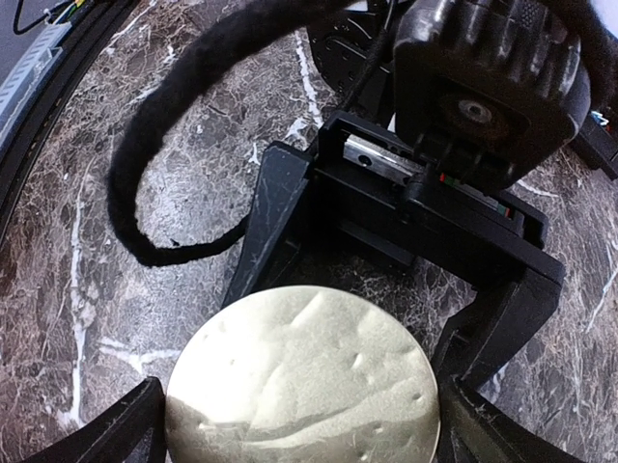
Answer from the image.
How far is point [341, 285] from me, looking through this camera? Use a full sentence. The camera sees point [341, 285] at a depth of 6.9 in.
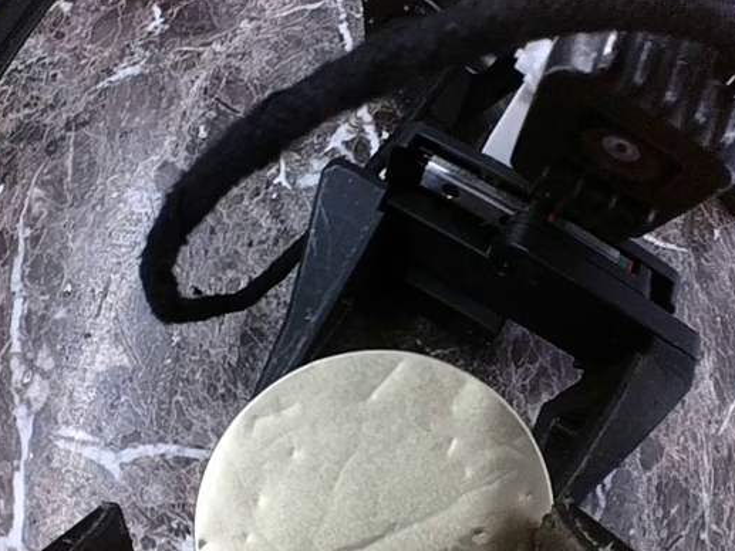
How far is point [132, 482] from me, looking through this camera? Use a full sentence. The camera sees point [132, 482] at a depth of 6.0 in.
